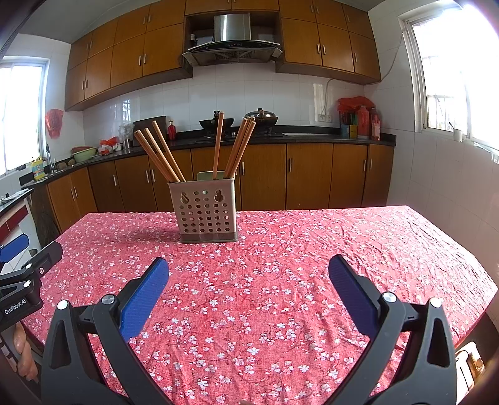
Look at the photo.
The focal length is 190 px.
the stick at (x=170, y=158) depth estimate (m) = 0.324
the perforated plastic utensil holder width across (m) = 0.127
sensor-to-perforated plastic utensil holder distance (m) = 0.378
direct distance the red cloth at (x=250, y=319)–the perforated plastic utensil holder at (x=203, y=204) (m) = 0.235
